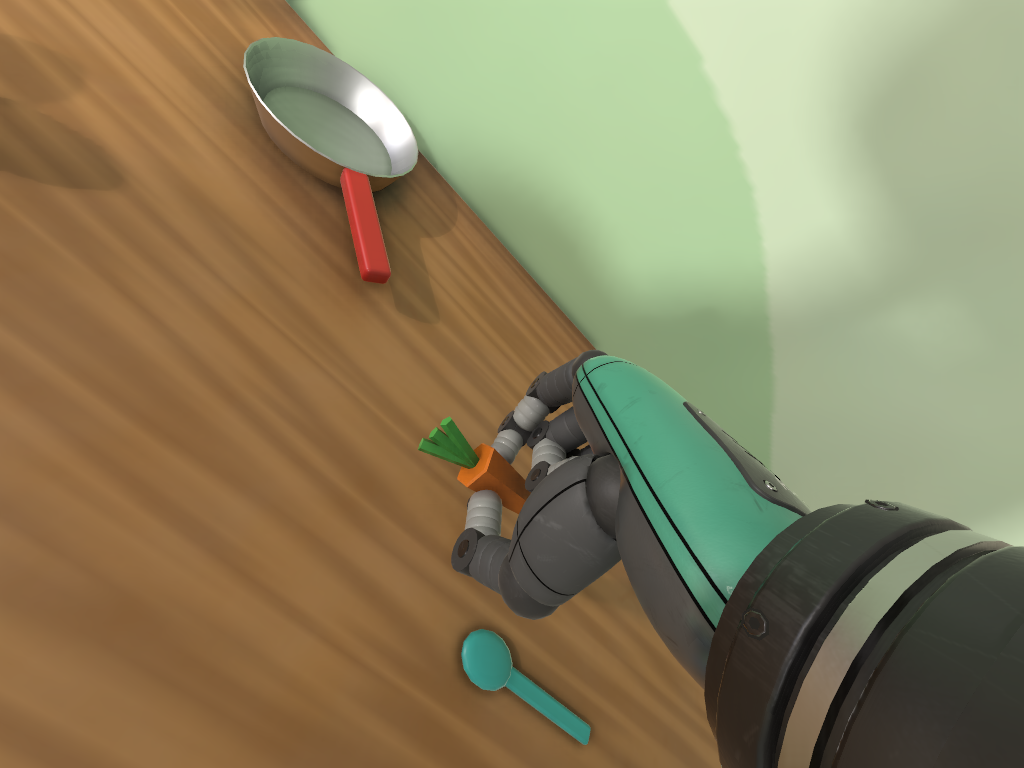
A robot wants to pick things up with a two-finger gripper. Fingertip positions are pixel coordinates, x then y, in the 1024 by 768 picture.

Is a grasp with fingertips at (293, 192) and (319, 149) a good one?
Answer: Yes

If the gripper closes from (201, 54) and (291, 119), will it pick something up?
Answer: Yes

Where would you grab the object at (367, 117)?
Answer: [[249, 167], [301, 125]]

